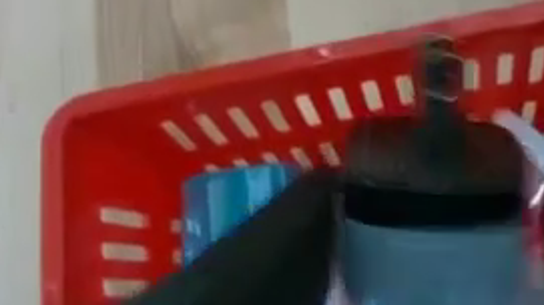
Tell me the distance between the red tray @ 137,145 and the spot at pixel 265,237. Approximately 0.071 meters.
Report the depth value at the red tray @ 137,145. Around 0.144 meters.
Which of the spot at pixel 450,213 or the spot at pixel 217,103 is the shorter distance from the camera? The spot at pixel 450,213 is closer to the camera.
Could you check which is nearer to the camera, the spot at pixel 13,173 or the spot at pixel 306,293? the spot at pixel 306,293
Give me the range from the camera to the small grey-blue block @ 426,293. About 0.092 meters.
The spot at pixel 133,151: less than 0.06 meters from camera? nope
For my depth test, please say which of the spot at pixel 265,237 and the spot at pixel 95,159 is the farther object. The spot at pixel 95,159.
